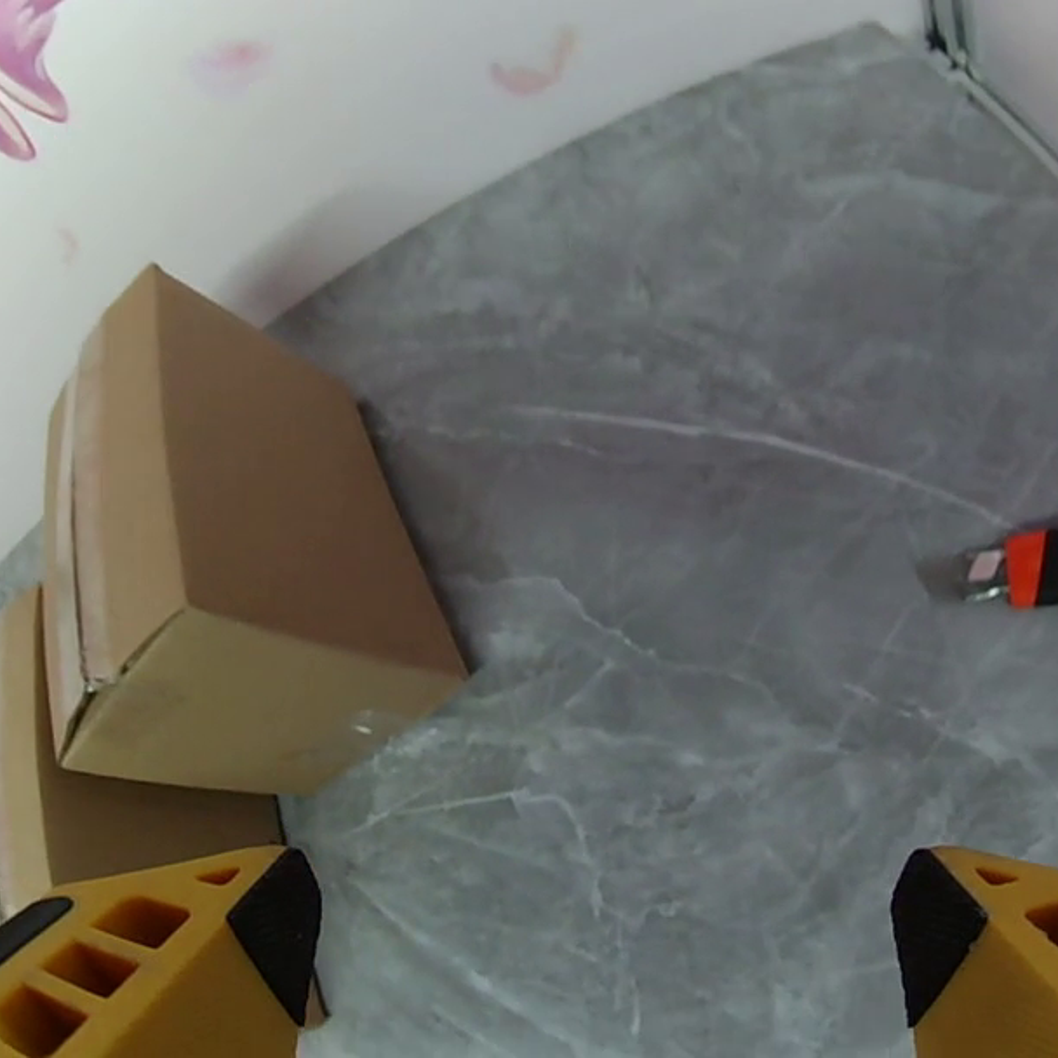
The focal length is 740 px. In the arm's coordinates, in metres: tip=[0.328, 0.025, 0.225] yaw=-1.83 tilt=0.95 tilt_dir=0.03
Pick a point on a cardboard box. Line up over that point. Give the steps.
Cardboard box: at (246, 630)
Going straight down, the gripper lands at: (808, 844)
Offset right in the image ≈ -0.163 m
Offset up in the image ≈ 0.072 m
Image right, in the arm's axes = (cos(yaw), sin(yaw)) = (cos(-1.83), sin(-1.83)) = (-0.256, -0.967)
Image up, in the arm's axes = (-sin(yaw), cos(yaw)) = (0.967, -0.256)
Move = offset right × image right + offset up × image up = -0.163 × (-0.256, -0.967) + 0.072 × (0.967, -0.256) = (0.111, 0.139) m
Target = tip + move = (0.328, 0.025) + (0.111, 0.139) = (0.439, 0.164) m
Distance to move = √(0.111² + 0.139²) = 0.178 m
Lined up before moving (within 0.02 m)? 0.178 ≥ 0.02, so no
